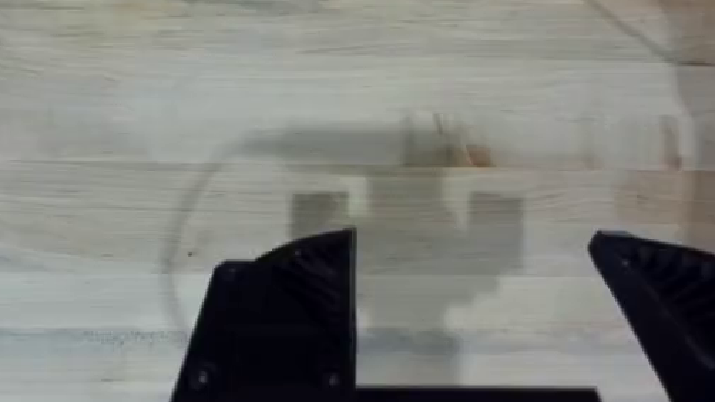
1. So how far is the spot at pixel (365, 263) from the spot at pixel (137, 210) (cm)? Answer in JSON.
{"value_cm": 19.6}
2. Camera-to-spot at pixel (463, 290) range (cm)? Answer in JSON.
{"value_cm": 44.3}
3. Does the spot at pixel (137, 210) fall at a range of less than 100 cm from the camera? Answer in JSON.
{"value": true}
4. In this picture, how far from the camera is the spot at pixel (365, 263) (cm)? Answer in JSON.
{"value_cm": 43.9}
5. What's the range from the camera to the spot at pixel (50, 160) (cm)? Answer in JSON.
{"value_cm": 43.2}
6. From where this photo was taken, how far away is the spot at pixel (681, 47) (cm)? Answer in JSON.
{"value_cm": 44.4}
7. The spot at pixel (697, 136) is how far from the camera (cm)? Answer in JSON.
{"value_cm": 44.6}
